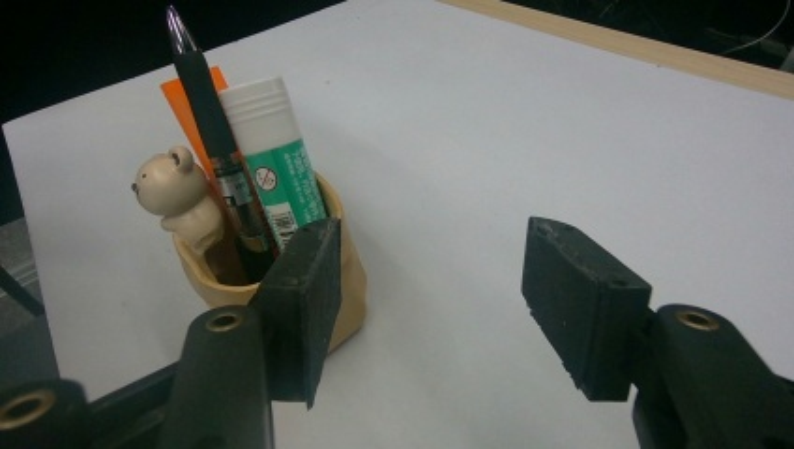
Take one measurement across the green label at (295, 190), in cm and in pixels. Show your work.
Real size ≈ 2.4 cm
Opposite edges: (261, 203), (315, 183)
Size in the image = √((315 − 261)² + (203 − 183)²) = 58 px
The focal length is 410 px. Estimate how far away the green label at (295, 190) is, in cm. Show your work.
Distance = focal length × real size ÷ size in the image = 410 × 2.4 ÷ 58 = 17.0 cm
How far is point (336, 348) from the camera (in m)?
0.205
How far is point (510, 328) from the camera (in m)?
0.204
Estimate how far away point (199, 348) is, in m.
0.063
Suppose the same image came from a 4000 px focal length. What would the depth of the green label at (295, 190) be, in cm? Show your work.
Distance = focal length × real size ÷ size in the image = 4000 × 2.4 ÷ 58 = 165.5 cm
